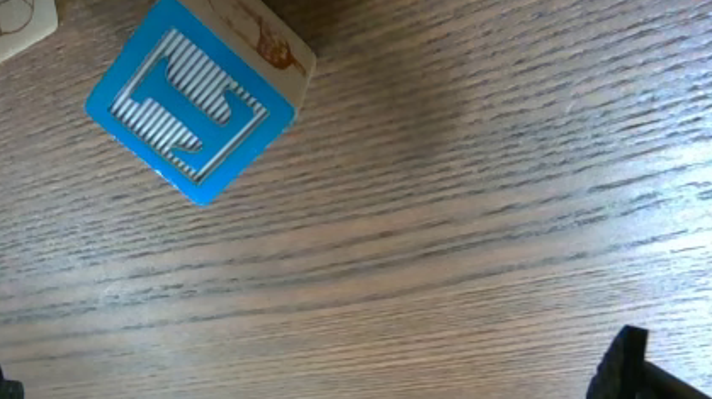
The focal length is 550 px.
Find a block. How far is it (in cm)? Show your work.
Location: (194, 101)
Opposite edges: (140, 27), (271, 139)
Size in pixels = sqrt((271 - 140)^2 + (139 - 27)^2) = 172 px
Real size ≈ 2.9 cm
Depth = focal length * real size / size in pixels = 550 * 2.9 / 172 = 9.3 cm
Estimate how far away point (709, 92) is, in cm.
11.0
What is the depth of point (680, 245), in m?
0.129
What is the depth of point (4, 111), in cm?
14.4
